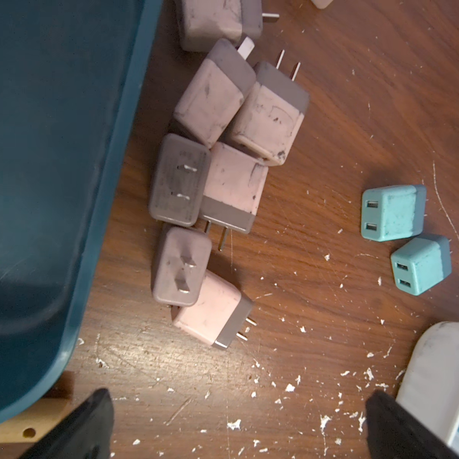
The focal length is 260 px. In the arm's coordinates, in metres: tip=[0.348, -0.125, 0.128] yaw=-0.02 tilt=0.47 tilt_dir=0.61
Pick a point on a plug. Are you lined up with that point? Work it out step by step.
Plug: at (214, 319)
Spot straight below the gripper: (195, 309)
Error right in the picture ~ 0.016 m
Error up in the picture ~ -0.018 m
Picture right, in the arm's axes = (cos(yaw), sin(yaw)) = (cos(-0.02), sin(-0.02)) = (1.000, -0.020)
Picture up, in the arm's axes = (-sin(yaw), cos(yaw)) = (0.020, 1.000)
Move = error right * picture right + error up * picture up = 0.016 * (1.000, -0.020) + (-0.018) * (0.020, 1.000) = (0.016, -0.018) m
New position = tip + move = (0.348, -0.125) + (0.016, -0.018) = (0.364, -0.143) m
Distance to move = sqrt(0.016**2 + (-0.018)**2) = 0.024 m
Lined up (within 0.02 m)? 0.024 >= 0.02, so no
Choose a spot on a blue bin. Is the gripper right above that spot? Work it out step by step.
Blue bin: at (4, 87)
Spot straight below the gripper: (195, 309)
Error right in the picture ~ -0.088 m
Error up in the picture ~ 0.116 m
Picture right, in the arm's axes = (cos(yaw), sin(yaw)) = (cos(-0.02), sin(-0.02)) = (1.000, -0.020)
Picture up, in the arm's axes = (-sin(yaw), cos(yaw)) = (0.020, 1.000)
Move = error right * picture right + error up * picture up = -0.088 * (1.000, -0.020) + 0.116 * (0.020, 1.000) = (-0.086, 0.118) m
New position = tip + move = (0.348, -0.125) + (-0.086, 0.118) = (0.262, -0.007) m
Distance to move = sqrt((-0.086)**2 + 0.118**2) = 0.146 m
Lined up (within 0.02 m)? 0.146 >= 0.02, so no
